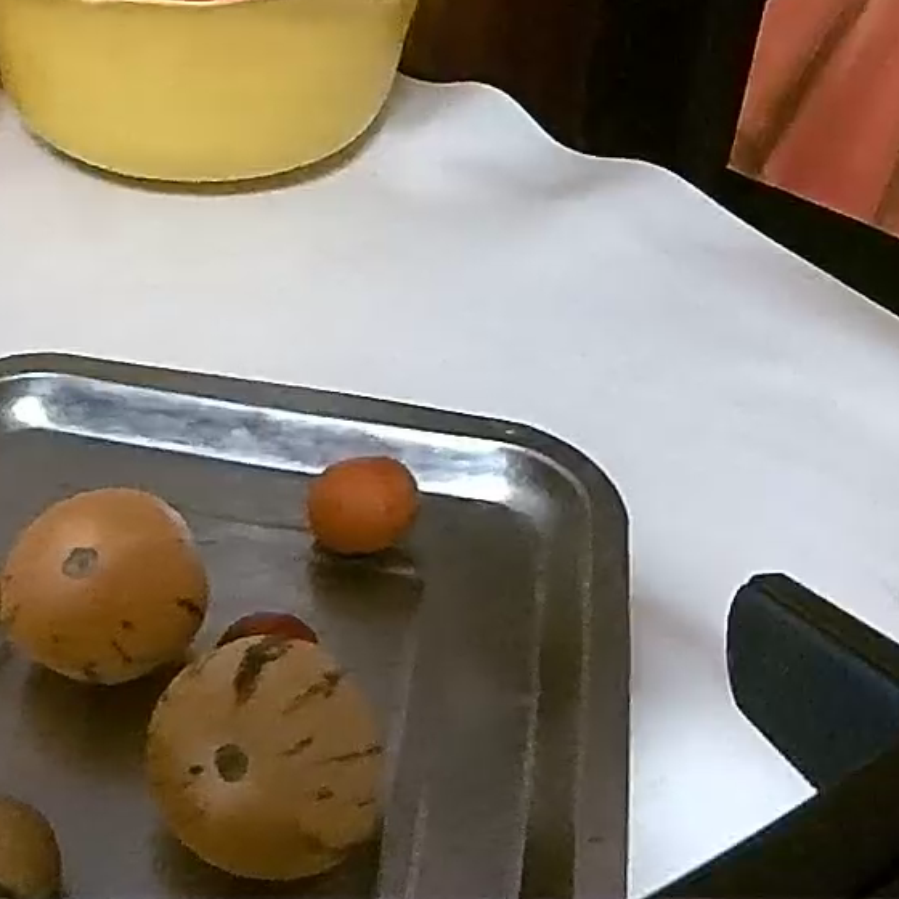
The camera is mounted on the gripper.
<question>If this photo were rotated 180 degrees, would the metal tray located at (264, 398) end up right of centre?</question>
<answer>yes</answer>
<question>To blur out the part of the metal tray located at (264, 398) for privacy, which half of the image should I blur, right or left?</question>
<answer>left</answer>
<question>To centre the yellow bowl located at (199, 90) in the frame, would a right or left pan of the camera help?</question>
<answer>left</answer>
